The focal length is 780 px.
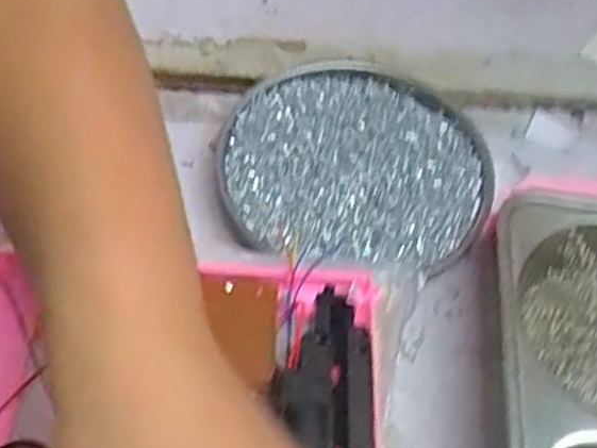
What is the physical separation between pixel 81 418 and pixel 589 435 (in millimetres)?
215

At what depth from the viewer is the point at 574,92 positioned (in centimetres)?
44.8

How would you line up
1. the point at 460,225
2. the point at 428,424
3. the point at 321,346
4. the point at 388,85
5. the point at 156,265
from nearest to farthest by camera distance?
the point at 156,265, the point at 321,346, the point at 428,424, the point at 460,225, the point at 388,85

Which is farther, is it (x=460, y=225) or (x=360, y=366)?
(x=460, y=225)

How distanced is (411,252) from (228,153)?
0.103m

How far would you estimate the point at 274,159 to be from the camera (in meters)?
0.398

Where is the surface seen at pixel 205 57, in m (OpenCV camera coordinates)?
(-0.052, -0.093, 0.443)

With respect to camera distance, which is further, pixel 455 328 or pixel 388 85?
pixel 388 85

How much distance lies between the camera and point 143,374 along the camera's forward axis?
7.34 inches

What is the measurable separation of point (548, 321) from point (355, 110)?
0.482 feet

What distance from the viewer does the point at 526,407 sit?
12.50 inches

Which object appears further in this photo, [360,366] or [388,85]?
[388,85]

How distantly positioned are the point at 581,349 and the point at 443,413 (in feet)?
0.226

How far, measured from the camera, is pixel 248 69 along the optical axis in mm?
438

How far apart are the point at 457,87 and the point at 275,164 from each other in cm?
11.6

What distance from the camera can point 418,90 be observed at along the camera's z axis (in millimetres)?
425

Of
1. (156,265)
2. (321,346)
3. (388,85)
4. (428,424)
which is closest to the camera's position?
(156,265)

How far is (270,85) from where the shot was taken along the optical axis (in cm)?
41.7

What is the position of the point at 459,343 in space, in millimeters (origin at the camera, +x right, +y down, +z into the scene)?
(76, 56, 368)

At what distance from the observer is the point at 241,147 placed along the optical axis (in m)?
0.397

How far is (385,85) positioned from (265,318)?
16.7cm

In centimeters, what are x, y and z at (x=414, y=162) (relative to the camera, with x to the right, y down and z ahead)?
(5.9, -3.1, 40.1)

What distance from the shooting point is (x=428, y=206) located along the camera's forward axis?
0.387 meters
